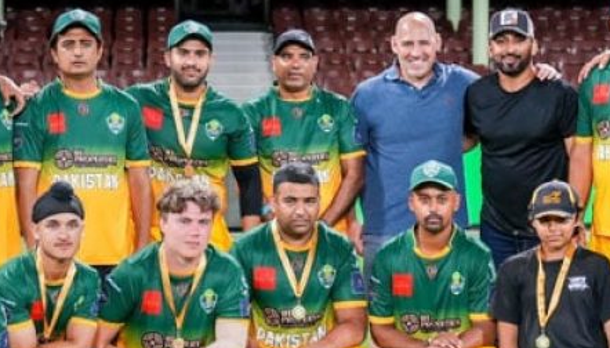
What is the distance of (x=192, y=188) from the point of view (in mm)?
8186

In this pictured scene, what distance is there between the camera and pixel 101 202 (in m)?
9.11

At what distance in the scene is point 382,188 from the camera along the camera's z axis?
9745mm

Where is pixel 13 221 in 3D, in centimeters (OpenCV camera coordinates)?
(-134, 22, 903)

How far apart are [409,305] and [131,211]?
57.2 inches

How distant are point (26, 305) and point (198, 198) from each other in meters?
0.84

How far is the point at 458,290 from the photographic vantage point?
870cm

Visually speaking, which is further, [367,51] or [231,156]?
[367,51]

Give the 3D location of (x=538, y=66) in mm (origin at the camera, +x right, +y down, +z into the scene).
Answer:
(1150, -526, 9615)

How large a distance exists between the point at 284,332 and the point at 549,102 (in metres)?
1.76

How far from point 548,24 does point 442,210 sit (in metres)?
19.5

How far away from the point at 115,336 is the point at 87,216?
92 centimetres

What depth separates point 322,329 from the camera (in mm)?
8781

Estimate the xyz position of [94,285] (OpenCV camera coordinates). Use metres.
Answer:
(-0.89, 0.47, 8.30)

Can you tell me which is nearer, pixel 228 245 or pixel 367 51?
pixel 228 245

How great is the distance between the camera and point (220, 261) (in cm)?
840

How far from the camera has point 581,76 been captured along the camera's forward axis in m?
9.33

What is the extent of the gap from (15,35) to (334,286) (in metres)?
18.7

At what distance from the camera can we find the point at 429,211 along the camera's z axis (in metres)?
8.58

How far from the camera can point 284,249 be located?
8.68 meters
